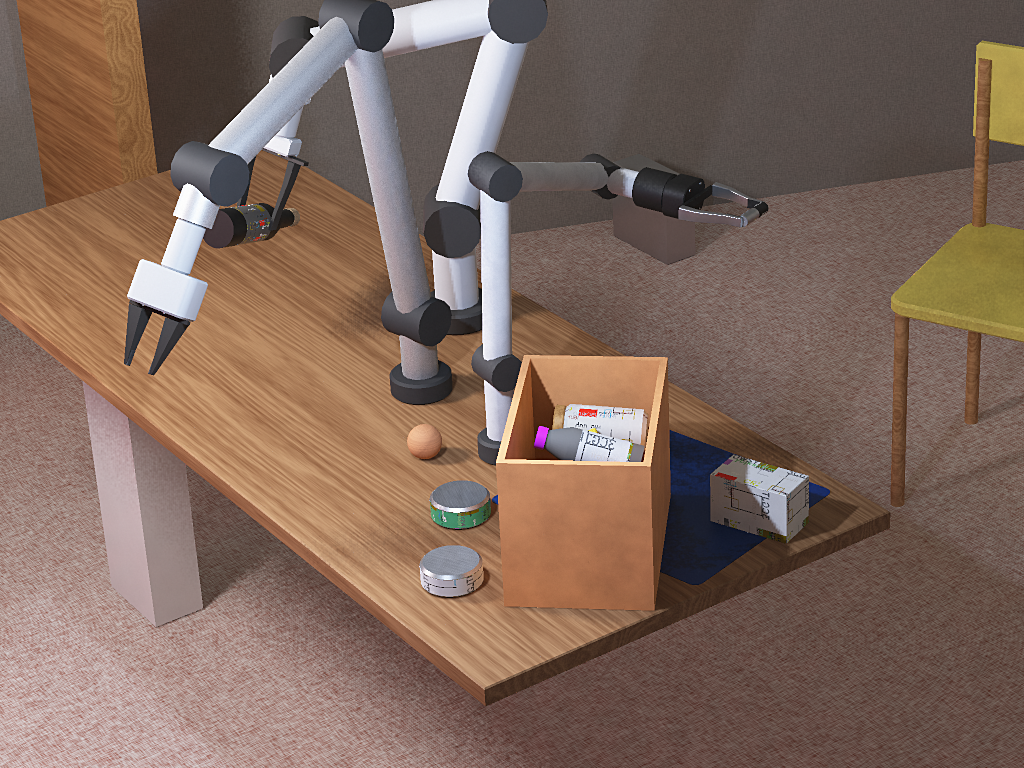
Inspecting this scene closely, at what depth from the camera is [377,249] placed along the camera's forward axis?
447.6 cm

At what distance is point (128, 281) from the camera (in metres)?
4.411

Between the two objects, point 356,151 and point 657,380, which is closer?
point 657,380

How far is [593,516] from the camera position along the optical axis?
3.386 m

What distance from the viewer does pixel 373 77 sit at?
3694mm

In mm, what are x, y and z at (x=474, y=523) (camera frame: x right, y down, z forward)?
(-52, 195, 3645)

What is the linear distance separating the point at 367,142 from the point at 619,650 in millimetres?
1435

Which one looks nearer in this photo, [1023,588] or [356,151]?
[1023,588]

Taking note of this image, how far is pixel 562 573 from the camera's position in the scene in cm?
343.4

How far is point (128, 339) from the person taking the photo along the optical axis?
3.548 meters

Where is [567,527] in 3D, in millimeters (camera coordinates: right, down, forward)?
(72, 187, 3399)

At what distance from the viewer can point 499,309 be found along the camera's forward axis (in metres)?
3.696

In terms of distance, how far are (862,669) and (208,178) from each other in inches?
71.64

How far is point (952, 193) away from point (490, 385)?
3076 millimetres

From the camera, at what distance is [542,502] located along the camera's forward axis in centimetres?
338.6

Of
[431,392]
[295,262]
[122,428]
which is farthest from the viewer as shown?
[122,428]

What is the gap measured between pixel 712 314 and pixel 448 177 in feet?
6.703

